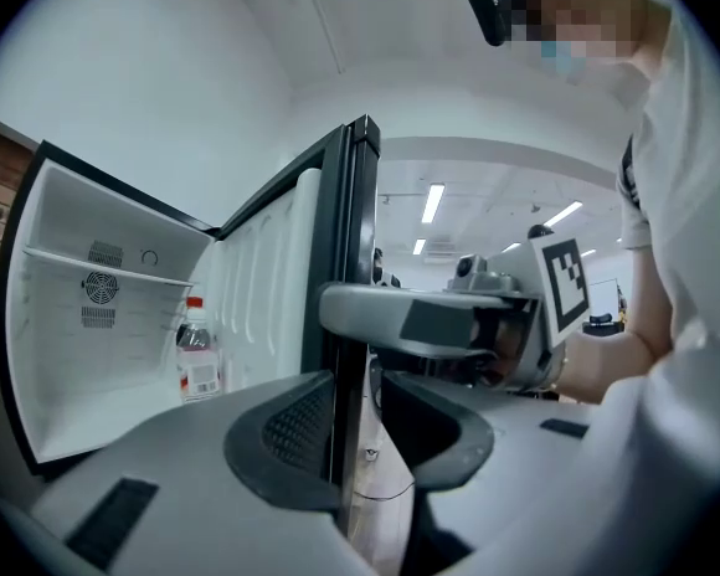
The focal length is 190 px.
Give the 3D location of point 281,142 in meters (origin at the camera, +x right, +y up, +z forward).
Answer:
(-0.556, 1.025, 1.049)

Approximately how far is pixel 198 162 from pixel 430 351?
124.4 centimetres

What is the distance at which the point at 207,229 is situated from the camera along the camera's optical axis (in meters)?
0.327

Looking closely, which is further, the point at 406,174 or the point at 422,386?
the point at 406,174

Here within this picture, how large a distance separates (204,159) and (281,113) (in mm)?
988

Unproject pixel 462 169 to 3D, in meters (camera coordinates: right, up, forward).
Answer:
(1.685, 1.919, 2.519)

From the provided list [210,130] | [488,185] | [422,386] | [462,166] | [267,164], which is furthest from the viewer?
[488,185]

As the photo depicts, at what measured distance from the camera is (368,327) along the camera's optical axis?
9.2cm

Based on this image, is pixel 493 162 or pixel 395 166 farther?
pixel 395 166

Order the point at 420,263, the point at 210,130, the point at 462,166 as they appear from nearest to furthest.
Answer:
the point at 210,130
the point at 462,166
the point at 420,263

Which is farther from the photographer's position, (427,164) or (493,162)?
(427,164)

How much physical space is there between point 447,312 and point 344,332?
0.171ft

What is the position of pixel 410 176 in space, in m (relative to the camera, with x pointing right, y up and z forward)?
(0.855, 1.868, 2.811)

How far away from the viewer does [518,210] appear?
338.5 centimetres

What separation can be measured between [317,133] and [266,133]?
0.402m

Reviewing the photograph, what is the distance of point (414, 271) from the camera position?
6.048 m

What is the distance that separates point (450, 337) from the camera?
0.284 feet

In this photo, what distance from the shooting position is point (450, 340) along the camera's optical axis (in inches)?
3.41

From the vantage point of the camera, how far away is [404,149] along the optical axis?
3.661 feet

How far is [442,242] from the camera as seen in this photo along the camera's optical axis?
5362 millimetres

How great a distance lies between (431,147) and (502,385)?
1.474 m

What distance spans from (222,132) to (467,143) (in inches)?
61.45

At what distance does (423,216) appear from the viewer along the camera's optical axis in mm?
3606
